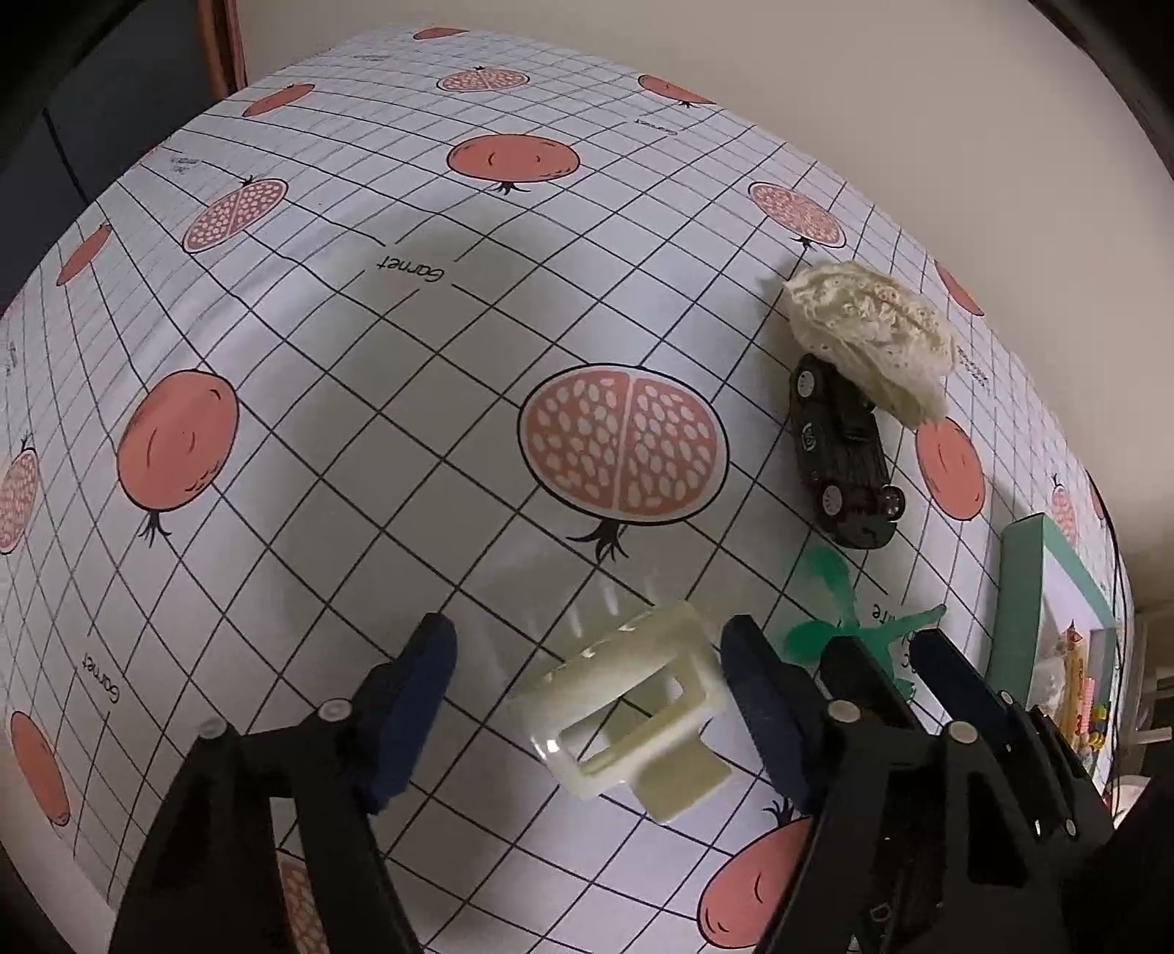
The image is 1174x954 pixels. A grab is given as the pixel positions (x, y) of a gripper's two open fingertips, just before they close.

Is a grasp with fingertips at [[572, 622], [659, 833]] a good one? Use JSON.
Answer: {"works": true}

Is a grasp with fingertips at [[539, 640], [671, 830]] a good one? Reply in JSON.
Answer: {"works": true}

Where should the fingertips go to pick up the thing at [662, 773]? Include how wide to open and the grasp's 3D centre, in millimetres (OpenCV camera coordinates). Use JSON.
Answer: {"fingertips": [[550, 818], [684, 663]], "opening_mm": 62, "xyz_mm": [10, 69, 117]}

